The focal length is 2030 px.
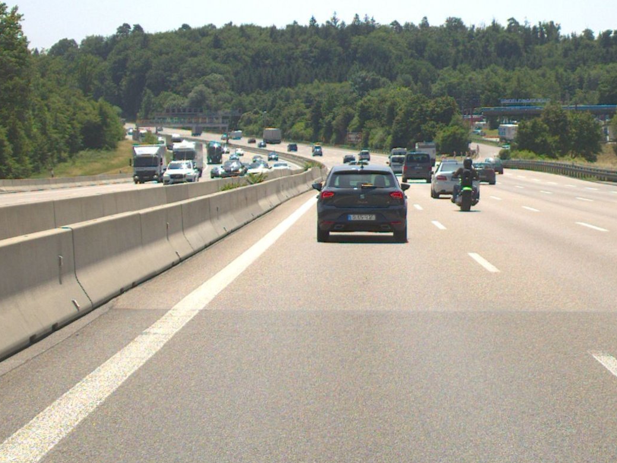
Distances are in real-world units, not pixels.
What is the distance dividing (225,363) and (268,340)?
2.00 metres

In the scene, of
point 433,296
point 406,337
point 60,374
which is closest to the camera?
point 60,374

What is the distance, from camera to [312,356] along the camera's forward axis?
16.2 metres

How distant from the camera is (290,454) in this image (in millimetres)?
10754

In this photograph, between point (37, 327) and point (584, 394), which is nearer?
point (584, 394)

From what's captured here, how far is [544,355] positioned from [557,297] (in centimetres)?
702

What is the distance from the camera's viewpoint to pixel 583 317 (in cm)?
2022

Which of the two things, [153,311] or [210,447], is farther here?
[153,311]

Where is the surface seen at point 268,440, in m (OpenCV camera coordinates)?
(-0.22, 1.14, 11.23)

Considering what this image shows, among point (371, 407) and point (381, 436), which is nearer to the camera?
point (381, 436)

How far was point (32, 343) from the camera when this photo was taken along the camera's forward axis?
15823mm

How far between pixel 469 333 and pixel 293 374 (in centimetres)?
381

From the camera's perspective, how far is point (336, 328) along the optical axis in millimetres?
18744

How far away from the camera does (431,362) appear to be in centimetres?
1552

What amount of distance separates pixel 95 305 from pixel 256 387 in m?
5.46

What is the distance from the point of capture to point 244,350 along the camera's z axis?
16.6m

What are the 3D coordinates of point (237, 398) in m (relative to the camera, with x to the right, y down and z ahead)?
(-0.46, 1.08, 13.29)

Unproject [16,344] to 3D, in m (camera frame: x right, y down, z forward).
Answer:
(-2.18, 0.83, 15.27)

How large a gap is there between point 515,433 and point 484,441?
312 mm

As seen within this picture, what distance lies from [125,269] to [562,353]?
24.7ft

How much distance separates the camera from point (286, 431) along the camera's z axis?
1171 centimetres

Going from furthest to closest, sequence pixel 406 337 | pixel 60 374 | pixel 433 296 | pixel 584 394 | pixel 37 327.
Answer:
pixel 433 296, pixel 406 337, pixel 37 327, pixel 60 374, pixel 584 394

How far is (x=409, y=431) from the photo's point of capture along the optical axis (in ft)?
38.6
